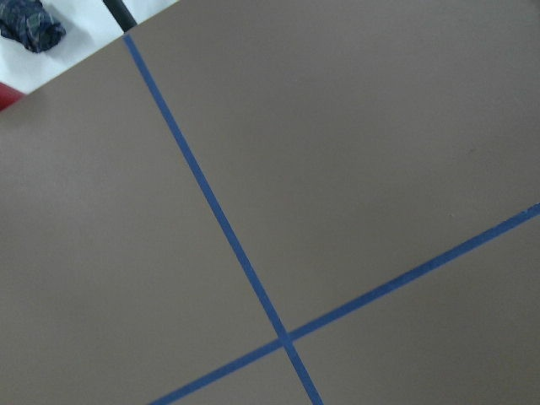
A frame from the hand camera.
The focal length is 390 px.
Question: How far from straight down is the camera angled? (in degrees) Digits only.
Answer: 10

